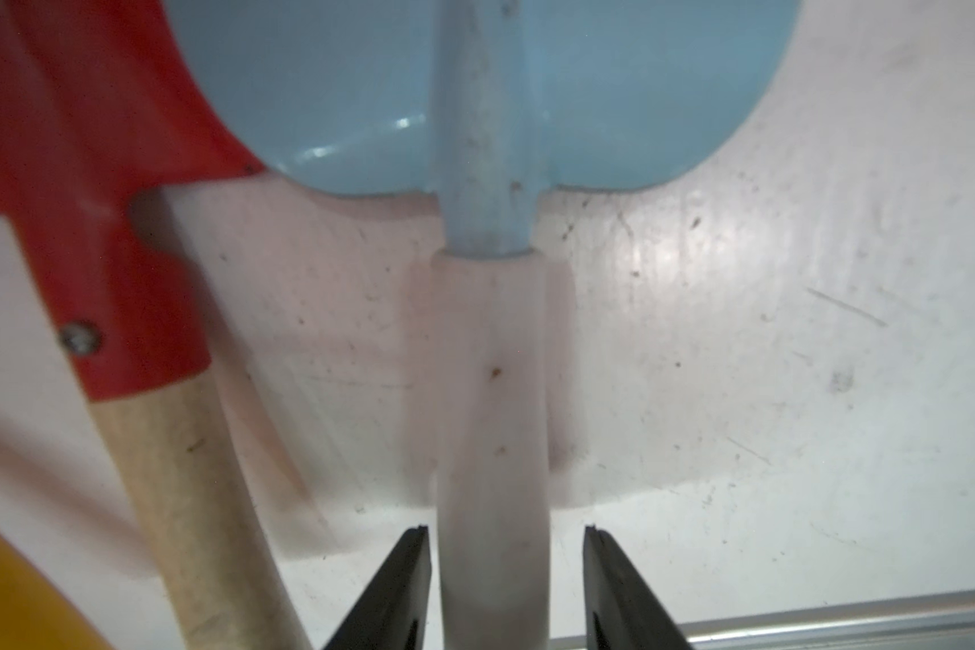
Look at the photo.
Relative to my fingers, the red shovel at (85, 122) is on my left.
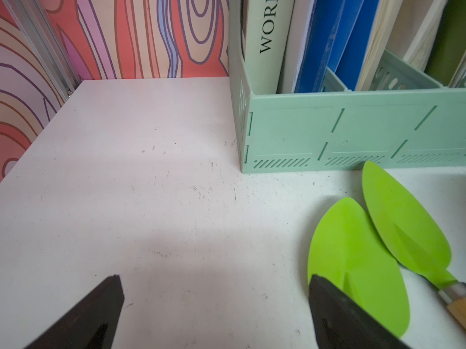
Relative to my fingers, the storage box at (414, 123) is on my right.
